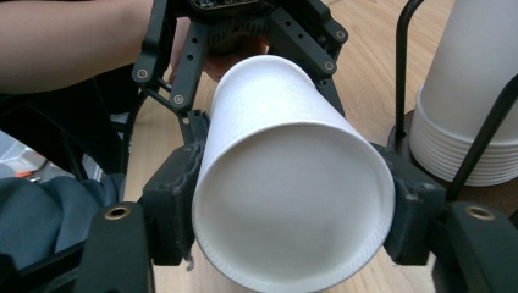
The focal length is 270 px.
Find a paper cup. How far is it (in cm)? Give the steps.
Position in the image: (293, 203)
Edges: (204, 252), (346, 122)
Span in the image = sqrt((346 - 204)^2 + (252 - 122)^2) = 193 px
Real span ≈ 5.1 cm
Distance from the camera = focal length * real span / span in the image = 270 * 5.1 / 193 = 7.1 cm
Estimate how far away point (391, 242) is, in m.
0.076
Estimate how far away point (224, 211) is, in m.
0.071
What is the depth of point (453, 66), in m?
0.145
